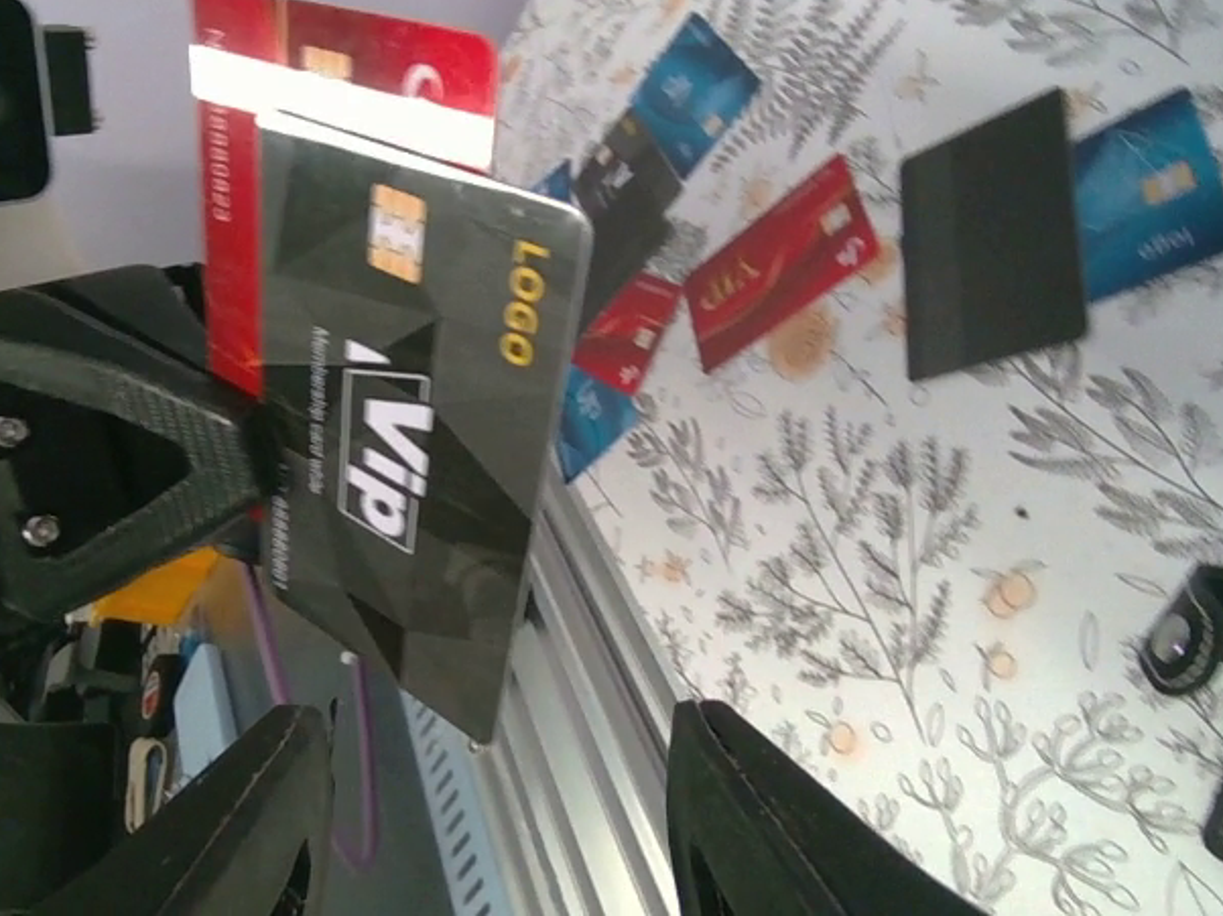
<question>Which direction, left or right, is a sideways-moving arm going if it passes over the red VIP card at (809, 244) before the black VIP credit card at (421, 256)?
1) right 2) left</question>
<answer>2</answer>
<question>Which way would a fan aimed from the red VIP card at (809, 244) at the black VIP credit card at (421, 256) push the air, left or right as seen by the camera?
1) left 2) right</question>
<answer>1</answer>
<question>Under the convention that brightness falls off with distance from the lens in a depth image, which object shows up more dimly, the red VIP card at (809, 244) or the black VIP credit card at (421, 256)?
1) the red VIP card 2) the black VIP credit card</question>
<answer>1</answer>
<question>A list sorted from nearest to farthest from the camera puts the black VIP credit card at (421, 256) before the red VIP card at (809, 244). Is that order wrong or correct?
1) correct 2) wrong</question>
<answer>1</answer>
